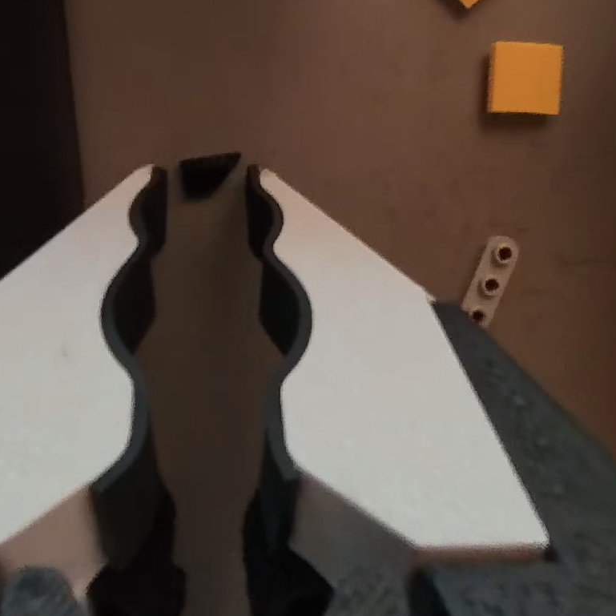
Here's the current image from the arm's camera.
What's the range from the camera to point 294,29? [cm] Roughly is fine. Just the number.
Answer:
15
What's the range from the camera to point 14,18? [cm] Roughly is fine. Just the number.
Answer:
12
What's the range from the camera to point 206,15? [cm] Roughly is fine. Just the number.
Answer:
14
